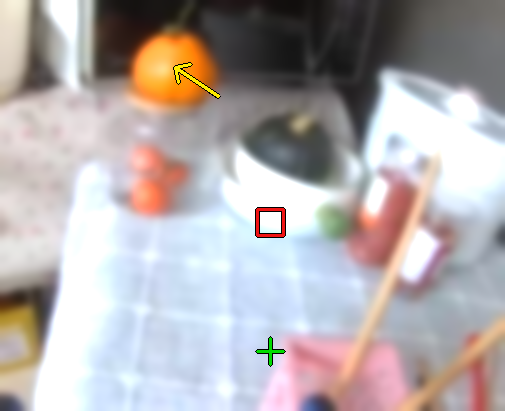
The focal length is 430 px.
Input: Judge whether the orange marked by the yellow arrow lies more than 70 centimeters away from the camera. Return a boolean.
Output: false
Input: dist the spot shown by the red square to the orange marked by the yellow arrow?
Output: 18.8 centimeters
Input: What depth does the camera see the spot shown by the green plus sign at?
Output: 33.7 centimeters
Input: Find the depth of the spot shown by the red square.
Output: 45.8 centimeters
